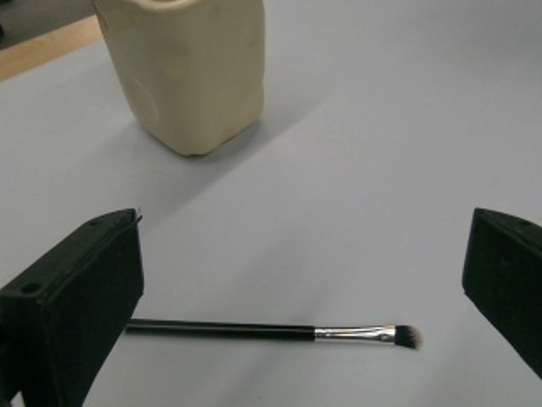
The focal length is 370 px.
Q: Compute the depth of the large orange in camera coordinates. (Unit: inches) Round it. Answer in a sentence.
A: This photo doesn't show any large orange.
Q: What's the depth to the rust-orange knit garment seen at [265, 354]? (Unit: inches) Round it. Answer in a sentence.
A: I can't find the rust-orange knit garment in this picture.
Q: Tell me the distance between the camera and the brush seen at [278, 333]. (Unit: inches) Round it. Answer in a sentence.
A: I'd estimate 7 inches.
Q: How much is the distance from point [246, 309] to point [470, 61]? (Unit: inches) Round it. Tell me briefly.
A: roughly 12 inches
